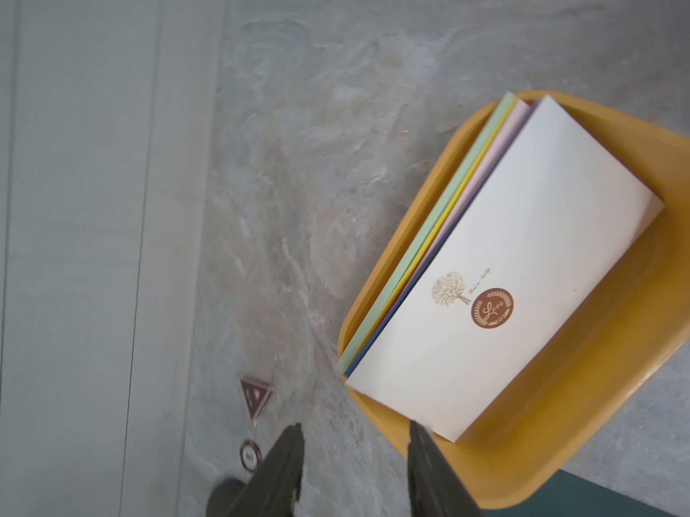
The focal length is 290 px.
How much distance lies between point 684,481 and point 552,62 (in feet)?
0.962

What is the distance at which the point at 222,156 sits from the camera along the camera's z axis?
41.8cm

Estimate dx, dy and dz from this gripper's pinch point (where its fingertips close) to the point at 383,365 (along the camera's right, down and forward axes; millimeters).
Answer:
(23, 20, 114)

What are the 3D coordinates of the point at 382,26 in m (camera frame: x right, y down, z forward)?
(0.038, -0.218, 0.296)

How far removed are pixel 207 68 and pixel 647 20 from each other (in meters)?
0.463

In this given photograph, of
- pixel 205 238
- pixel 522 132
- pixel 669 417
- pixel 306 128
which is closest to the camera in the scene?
pixel 522 132

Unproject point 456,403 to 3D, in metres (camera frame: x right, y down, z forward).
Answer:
(0.086, 0.104, 0.214)

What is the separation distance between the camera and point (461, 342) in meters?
0.199

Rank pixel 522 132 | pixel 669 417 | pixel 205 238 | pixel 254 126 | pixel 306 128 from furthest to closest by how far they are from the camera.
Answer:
pixel 205 238, pixel 254 126, pixel 306 128, pixel 669 417, pixel 522 132

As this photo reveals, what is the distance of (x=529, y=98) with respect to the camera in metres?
0.171

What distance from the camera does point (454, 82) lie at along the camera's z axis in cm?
25.9

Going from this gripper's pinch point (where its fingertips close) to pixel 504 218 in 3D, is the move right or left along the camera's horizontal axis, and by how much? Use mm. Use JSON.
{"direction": "right", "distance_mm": 94}

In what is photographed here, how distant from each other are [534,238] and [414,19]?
0.232 m

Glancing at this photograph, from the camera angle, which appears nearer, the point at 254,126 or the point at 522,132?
the point at 522,132

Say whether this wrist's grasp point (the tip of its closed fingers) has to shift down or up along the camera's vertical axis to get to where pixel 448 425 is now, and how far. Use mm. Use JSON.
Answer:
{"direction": "down", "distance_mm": 70}

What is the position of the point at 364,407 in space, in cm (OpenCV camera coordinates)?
(1.5, 10.9, 22.1)

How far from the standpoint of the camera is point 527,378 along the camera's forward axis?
21.4cm

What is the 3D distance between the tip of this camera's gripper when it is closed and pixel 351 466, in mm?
260

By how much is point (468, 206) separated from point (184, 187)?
393 mm

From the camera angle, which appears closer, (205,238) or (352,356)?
(352,356)

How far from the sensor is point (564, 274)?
0.182 meters

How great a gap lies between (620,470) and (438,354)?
15.3 cm

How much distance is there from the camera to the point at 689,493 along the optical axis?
0.576 ft

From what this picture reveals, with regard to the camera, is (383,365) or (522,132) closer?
(522,132)

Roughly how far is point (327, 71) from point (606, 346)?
0.345 meters

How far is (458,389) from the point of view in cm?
21.0

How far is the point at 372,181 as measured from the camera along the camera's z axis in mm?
298
